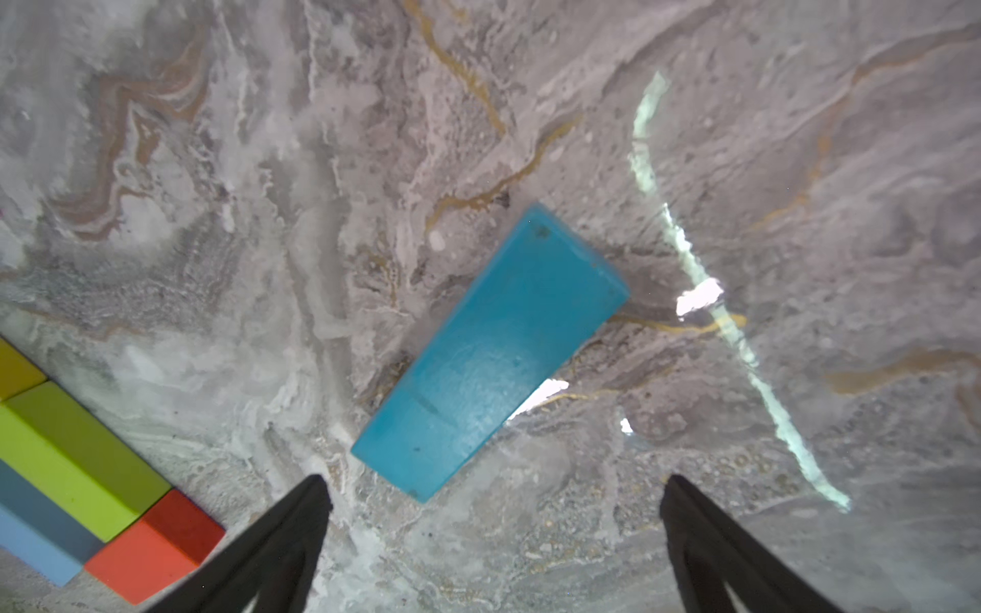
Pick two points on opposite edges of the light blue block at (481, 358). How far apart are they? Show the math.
True span ≈ 2.8 cm
Edge pixels: (443, 326), (526, 397)
Span in the image = sqrt((526 - 443)^2 + (397 - 326)^2) = 109 px
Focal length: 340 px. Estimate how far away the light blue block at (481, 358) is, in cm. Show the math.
Distance = focal length * true span / span in the image = 340 * 2.8 / 109 = 8.7 cm
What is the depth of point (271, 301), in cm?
11.0
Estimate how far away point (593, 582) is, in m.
0.134
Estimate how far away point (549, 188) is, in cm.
8.6
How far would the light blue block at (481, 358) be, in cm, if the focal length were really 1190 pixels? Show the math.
Distance = focal length * true span / span in the image = 1190 * 2.8 / 109 = 30.6 cm
